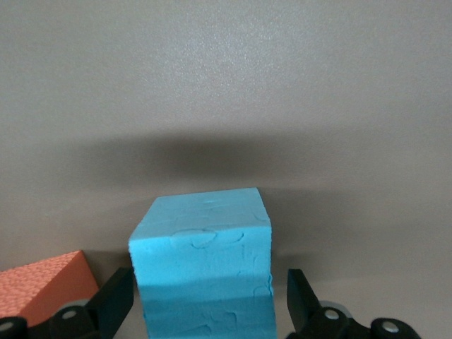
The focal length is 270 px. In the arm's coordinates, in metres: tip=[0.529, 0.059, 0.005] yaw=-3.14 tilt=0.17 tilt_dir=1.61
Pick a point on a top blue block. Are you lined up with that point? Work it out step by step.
Top blue block: pixel (233, 208)
Where the gripper would land: (212, 262)
Error right in the image ≈ 0.014 m
Error up in the image ≈ 0.051 m
Image right, in the arm's axes = (cos(yaw), sin(yaw)) = (cos(-3.14), sin(-3.14)) = (-1.000, -0.002)
Image up, in the arm's axes = (-sin(yaw), cos(yaw)) = (0.002, -1.000)
Move = error right * image right + error up * image up = 0.014 * (-1.000, -0.002) + 0.051 * (0.002, -1.000) = (-0.014, -0.051) m
New position = tip + move = (0.529, 0.059) + (-0.014, -0.051) = (0.515, 0.008) m
Length of the move = sqrt((-0.014)^2 + (-0.051)^2) = 0.053 m
Lined up (within 0.02 m)? 0.053 >= 0.02, so no
